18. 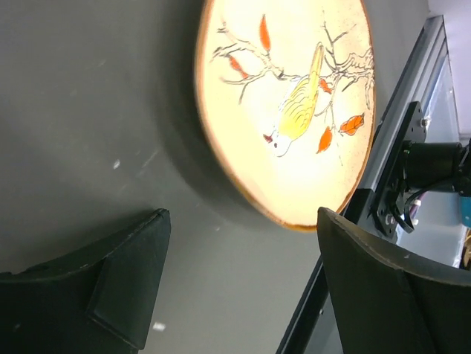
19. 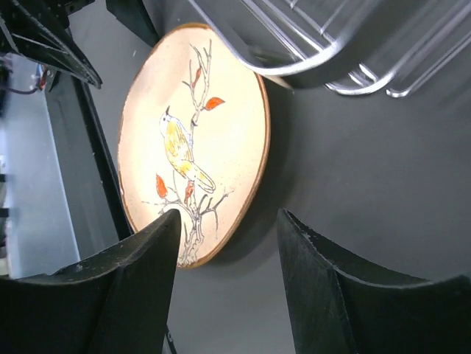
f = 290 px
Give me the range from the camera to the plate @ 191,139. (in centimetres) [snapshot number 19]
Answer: around 25.1 centimetres
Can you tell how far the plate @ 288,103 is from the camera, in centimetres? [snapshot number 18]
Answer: around 20.0 centimetres
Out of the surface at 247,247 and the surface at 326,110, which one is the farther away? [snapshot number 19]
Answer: the surface at 247,247
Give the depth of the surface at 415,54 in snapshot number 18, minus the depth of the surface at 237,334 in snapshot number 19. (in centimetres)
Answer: 19.4 centimetres
